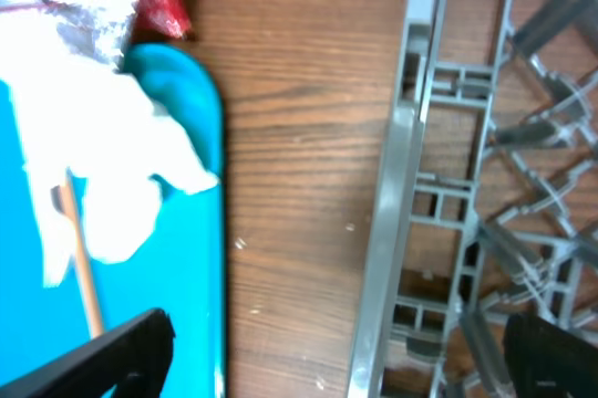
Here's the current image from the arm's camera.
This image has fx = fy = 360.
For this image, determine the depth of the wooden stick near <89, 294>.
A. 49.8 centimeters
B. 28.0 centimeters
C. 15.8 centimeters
B
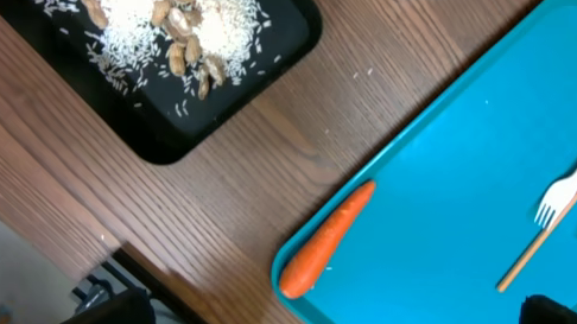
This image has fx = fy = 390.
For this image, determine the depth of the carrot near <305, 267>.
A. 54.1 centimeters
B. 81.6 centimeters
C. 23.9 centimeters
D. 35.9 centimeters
D
